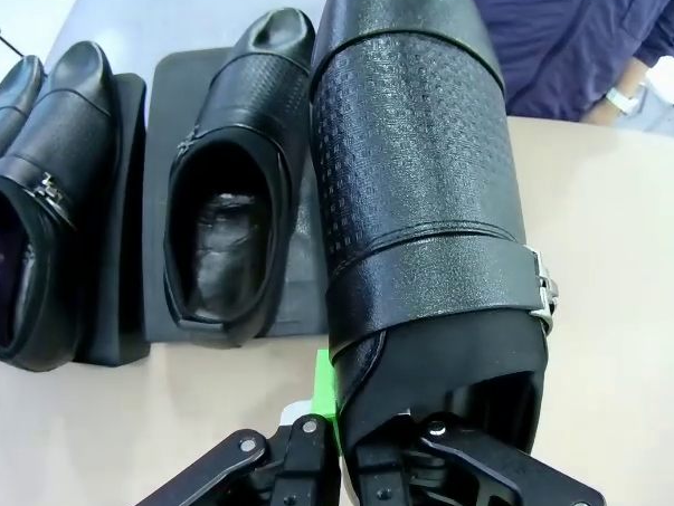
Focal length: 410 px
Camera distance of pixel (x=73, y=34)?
Close to 135.8 centimeters.

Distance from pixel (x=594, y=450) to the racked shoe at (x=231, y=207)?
My estimate is 43.1 centimeters.

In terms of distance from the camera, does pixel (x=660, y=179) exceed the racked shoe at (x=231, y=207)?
Yes.

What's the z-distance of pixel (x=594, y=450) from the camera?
It's roughly 33.9 centimeters from the lens.

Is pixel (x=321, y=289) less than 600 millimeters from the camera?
Yes.

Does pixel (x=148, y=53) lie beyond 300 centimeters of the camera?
No.

